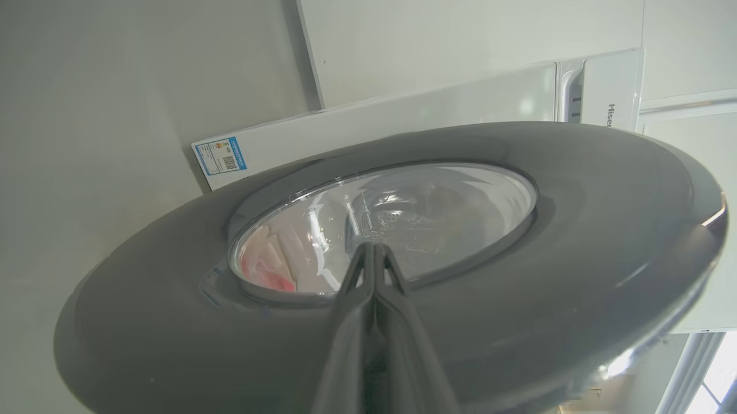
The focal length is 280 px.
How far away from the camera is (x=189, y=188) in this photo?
21.83 inches

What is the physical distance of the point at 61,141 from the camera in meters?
0.404

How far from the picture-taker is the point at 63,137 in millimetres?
408

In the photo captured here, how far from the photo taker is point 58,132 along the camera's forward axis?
0.402m

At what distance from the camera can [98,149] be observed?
45.6 centimetres

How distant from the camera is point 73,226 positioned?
40.3cm

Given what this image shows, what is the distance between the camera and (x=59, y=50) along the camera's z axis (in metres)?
0.414

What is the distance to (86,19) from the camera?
0.459 m

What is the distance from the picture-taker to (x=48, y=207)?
0.375 meters
